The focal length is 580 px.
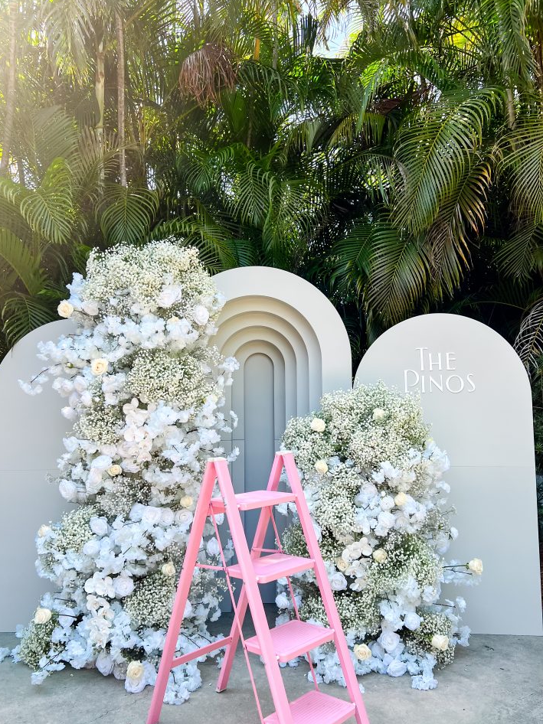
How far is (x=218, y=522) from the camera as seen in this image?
335 centimetres

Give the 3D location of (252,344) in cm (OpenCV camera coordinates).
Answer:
(-16, -15, 494)

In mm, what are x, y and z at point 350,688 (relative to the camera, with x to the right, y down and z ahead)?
(361, 1493, 2626)

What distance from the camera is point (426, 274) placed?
5461 millimetres

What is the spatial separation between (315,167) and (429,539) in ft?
13.8

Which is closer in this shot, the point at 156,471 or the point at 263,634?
the point at 263,634

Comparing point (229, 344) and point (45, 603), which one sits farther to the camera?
point (229, 344)

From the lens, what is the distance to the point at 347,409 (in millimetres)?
3889

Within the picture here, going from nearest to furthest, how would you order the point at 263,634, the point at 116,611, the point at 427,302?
the point at 263,634, the point at 116,611, the point at 427,302

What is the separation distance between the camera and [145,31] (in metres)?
6.07

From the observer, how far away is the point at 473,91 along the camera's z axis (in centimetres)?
499

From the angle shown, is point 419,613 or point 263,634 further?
point 419,613

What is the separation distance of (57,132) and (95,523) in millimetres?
3711

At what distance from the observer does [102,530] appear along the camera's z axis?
359cm

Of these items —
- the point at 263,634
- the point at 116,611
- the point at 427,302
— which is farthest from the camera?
the point at 427,302

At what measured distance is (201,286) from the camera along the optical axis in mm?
3984

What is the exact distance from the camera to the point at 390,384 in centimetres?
436

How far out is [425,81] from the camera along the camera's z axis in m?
5.95

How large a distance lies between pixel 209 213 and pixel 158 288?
257 centimetres

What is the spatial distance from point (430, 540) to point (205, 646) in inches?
63.9

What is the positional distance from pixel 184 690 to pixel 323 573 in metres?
1.17

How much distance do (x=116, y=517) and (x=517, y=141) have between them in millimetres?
4415

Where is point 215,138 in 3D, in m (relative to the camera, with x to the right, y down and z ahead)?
(-0.63, -2.52, 6.56)
